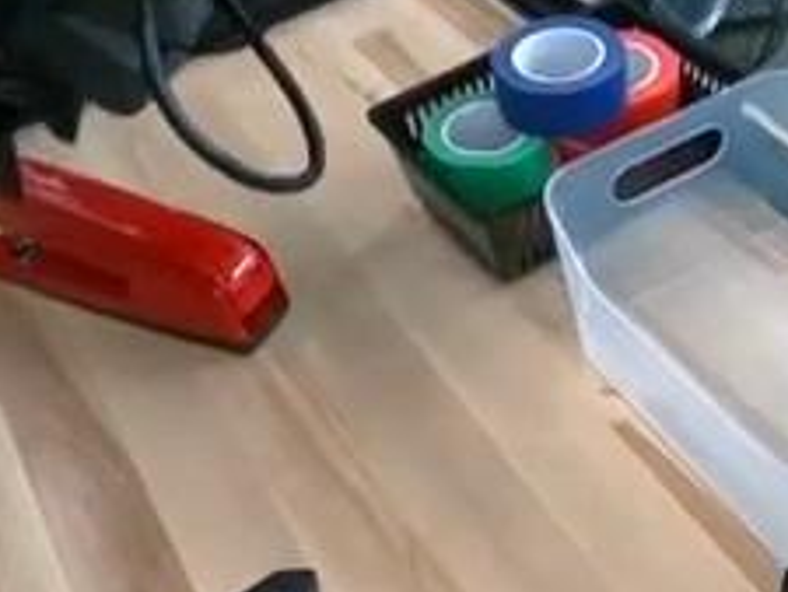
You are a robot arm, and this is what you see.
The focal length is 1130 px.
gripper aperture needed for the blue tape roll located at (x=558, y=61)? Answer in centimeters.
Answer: 6.0 cm.
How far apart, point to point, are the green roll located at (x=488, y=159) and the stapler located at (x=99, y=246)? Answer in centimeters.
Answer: 18.8 cm.
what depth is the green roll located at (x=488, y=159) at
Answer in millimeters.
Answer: 518 mm.
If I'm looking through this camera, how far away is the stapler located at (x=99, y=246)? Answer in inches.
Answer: 21.0 in.
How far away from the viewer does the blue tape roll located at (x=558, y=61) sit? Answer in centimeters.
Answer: 54.0 cm.
